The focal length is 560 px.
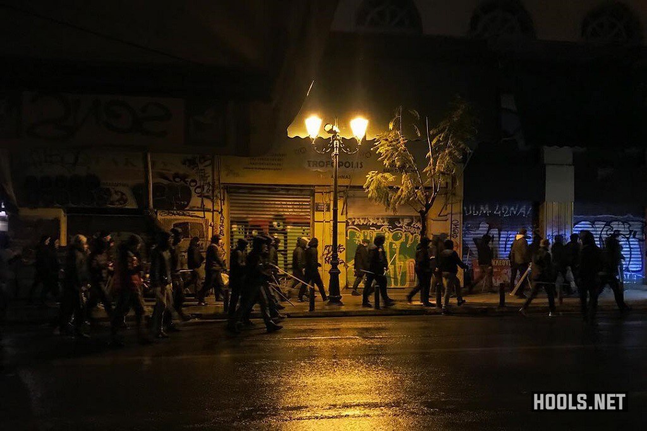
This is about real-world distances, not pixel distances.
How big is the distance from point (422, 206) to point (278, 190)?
4340mm

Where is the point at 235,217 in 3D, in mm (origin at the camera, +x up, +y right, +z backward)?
(-65, -2603, -16516)

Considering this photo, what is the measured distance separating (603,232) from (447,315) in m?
7.90

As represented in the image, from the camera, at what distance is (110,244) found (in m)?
12.6

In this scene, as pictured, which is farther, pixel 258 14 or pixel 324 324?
pixel 324 324

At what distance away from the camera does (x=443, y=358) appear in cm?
780

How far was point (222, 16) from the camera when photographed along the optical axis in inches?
119

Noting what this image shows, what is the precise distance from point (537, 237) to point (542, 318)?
14.7ft

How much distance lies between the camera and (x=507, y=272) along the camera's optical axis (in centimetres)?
1722

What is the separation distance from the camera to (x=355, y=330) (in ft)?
34.2

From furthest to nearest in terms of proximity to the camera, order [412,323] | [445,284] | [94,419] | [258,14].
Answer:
[445,284] > [412,323] > [94,419] > [258,14]

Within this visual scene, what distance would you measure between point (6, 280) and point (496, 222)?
13.4m

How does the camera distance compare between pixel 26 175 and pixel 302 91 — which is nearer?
pixel 302 91

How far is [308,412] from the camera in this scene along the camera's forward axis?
17.7ft

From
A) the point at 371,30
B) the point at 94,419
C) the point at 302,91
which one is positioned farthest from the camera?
the point at 371,30

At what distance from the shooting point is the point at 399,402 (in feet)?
18.8

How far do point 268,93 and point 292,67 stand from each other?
229 mm

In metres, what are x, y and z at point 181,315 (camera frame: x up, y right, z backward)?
(-1.93, -2.76, -10.87)

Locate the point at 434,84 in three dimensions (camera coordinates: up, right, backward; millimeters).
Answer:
(3985, 3387, -17078)

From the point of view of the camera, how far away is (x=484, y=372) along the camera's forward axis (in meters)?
6.94

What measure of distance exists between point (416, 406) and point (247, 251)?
38.0 ft

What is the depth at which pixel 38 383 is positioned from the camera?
652cm
